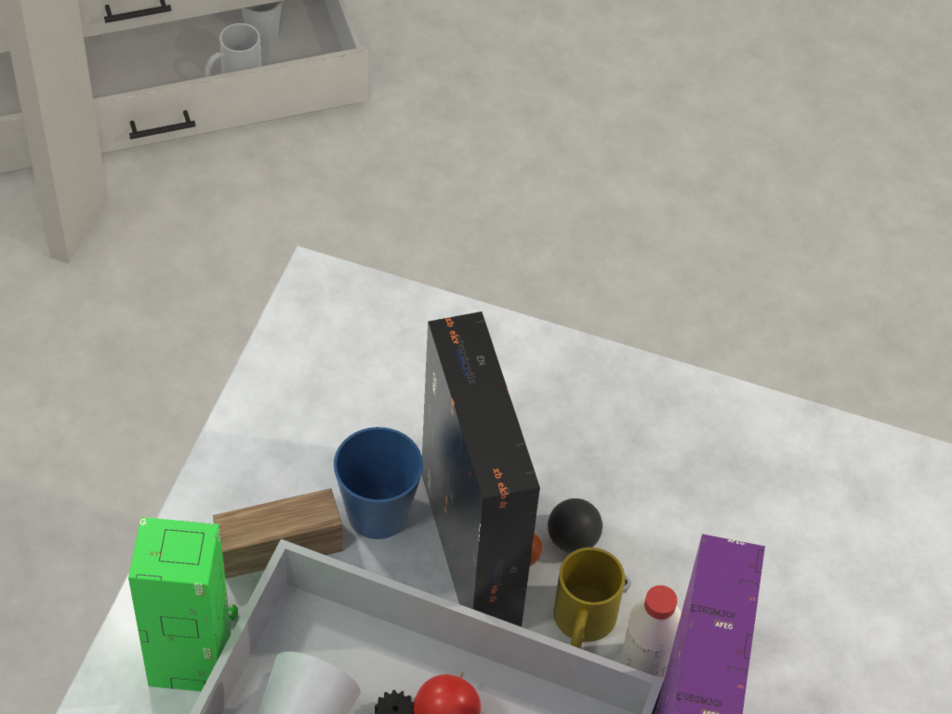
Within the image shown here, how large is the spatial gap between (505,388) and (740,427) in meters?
0.411

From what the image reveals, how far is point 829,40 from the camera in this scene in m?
3.694

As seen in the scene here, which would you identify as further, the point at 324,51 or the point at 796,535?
the point at 324,51

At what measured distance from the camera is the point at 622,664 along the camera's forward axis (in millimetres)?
1967

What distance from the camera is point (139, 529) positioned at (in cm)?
186.8

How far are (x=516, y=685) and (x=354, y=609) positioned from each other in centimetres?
18.1

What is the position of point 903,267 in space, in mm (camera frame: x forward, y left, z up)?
(3394, -706, 148)

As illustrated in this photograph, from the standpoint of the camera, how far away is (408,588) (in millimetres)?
2004

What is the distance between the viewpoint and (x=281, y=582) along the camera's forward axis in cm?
205.5

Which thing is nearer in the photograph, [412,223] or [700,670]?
[700,670]

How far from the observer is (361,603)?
205.5 centimetres

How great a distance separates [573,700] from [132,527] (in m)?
1.185

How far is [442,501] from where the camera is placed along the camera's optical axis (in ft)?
6.765

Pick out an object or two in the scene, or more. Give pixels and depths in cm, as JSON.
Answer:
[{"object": "mug", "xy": [588, 595], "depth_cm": 209.0}, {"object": "cup", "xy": [377, 477], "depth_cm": 214.2}]

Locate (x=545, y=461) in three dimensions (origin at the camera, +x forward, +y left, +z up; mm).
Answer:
(2187, -74, -111)

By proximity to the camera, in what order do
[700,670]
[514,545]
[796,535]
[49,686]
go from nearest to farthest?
[700,670]
[514,545]
[796,535]
[49,686]

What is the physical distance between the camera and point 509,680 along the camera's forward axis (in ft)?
6.665

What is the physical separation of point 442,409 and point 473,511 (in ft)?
0.389
